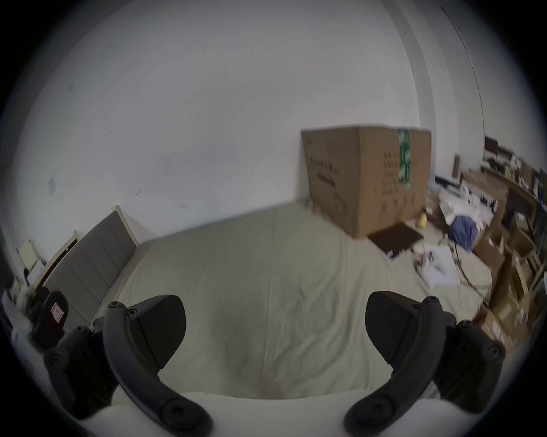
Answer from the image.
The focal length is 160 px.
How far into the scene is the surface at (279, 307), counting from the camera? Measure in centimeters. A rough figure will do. 47 centimetres
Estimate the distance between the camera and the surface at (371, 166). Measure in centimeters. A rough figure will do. 52 centimetres
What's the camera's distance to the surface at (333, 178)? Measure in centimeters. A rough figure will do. 76 centimetres
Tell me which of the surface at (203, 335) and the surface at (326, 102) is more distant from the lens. the surface at (326, 102)
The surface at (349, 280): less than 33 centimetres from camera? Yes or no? no
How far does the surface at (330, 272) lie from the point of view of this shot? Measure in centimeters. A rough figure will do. 55 centimetres
